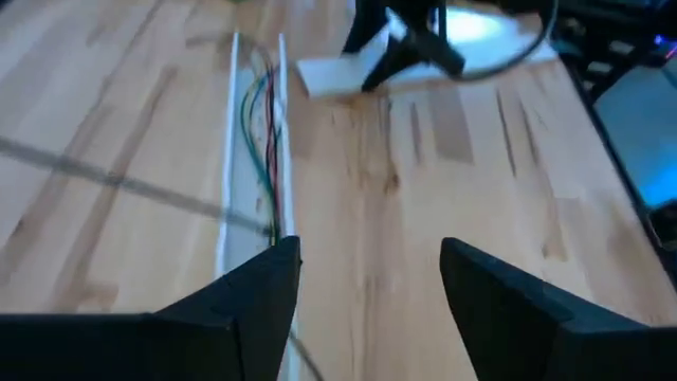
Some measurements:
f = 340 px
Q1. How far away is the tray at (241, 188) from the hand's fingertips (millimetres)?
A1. Approximately 247 mm.

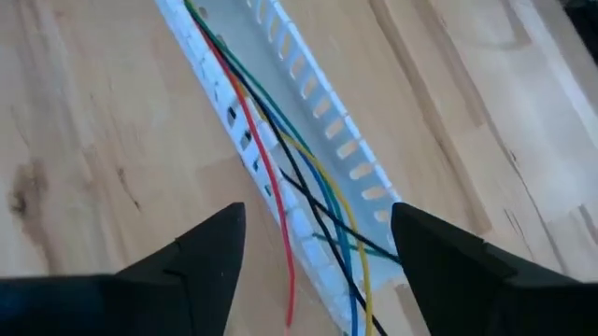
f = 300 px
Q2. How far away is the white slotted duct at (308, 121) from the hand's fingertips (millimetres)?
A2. Approximately 85 mm.

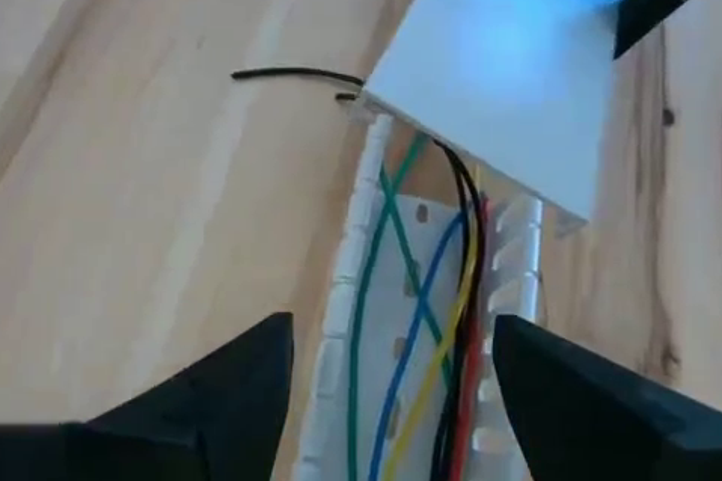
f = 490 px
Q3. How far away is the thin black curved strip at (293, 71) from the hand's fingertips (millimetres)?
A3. Approximately 148 mm.

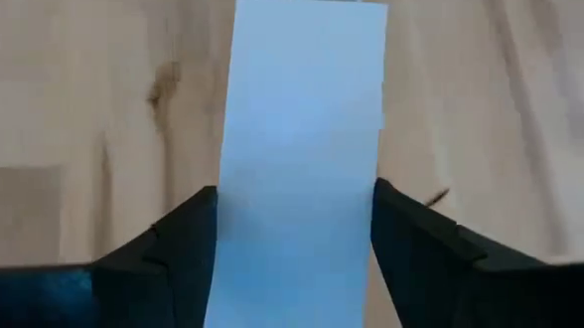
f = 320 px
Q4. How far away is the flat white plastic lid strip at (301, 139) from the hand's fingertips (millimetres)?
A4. Approximately 26 mm.

